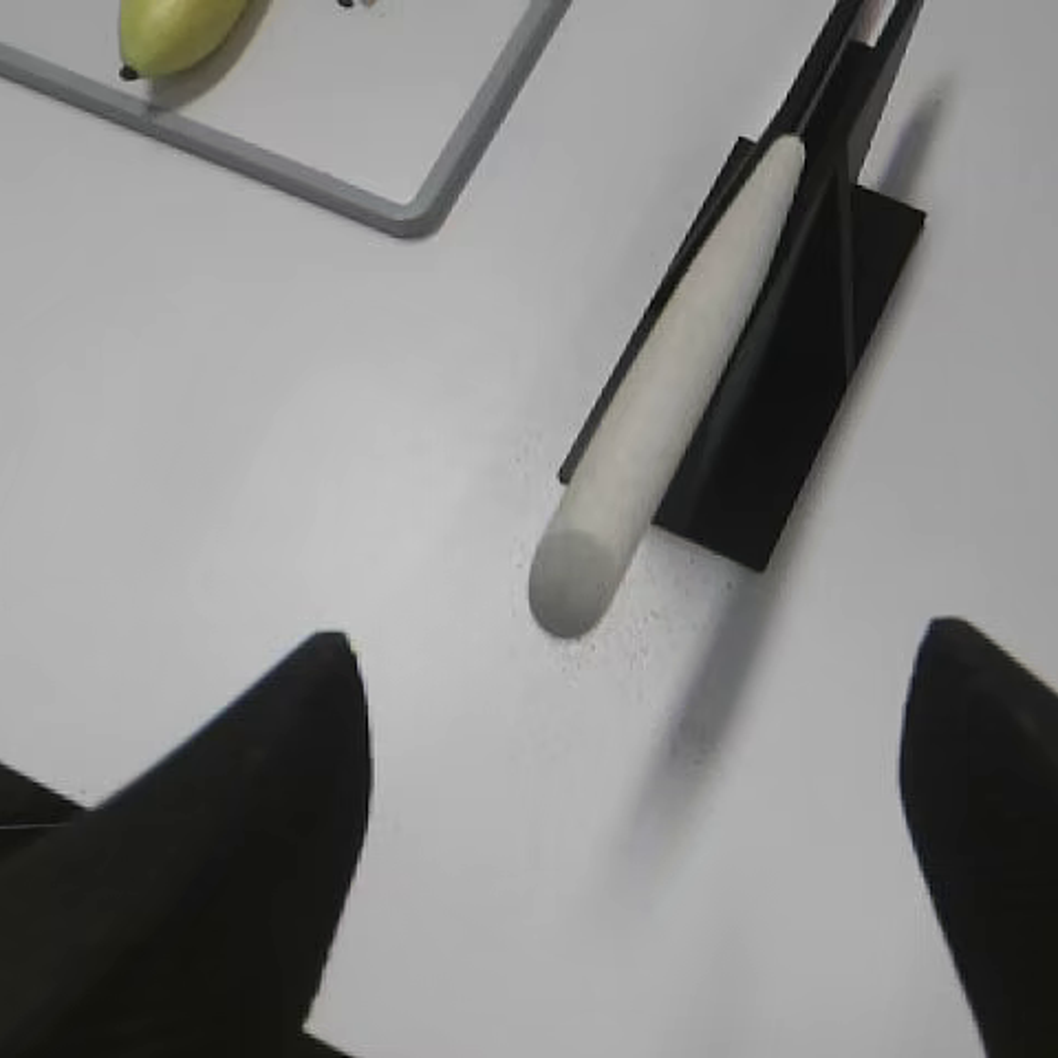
With the origin at the banana at (168, 34) and x increasing to the left in the image, is the handle at (646, 428)'s x coordinate positive or negative? Answer: Negative.
Is it false that the banana at (168, 34) is closer to the camera than the handle at (646, 428)? Answer: Yes.
If the handle at (646, 428) were pushed straight toward the banana at (168, 34), which way would it move from the camera's view, left or right? Answer: Left.
First claim: the banana at (168, 34) is nearer the camera than the handle at (646, 428). Second claim: the handle at (646, 428) is nearer the camera than the banana at (168, 34). Which is false, the first claim or the second claim? Answer: The first claim.
